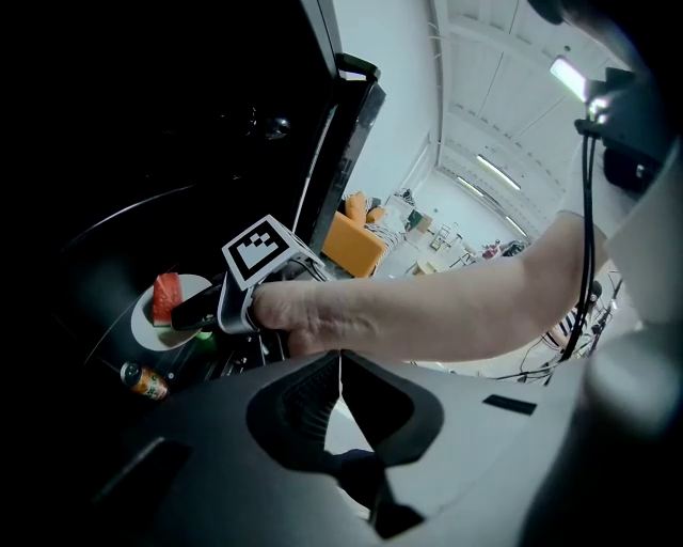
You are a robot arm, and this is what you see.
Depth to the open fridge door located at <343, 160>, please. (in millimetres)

186

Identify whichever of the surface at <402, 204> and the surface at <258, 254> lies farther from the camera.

surface at <402, 204>

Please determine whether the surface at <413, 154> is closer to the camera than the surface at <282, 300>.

no

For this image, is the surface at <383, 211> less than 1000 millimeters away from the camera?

no

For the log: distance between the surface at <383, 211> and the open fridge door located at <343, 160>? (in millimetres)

2115

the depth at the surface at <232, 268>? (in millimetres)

128

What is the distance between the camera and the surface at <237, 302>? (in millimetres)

125

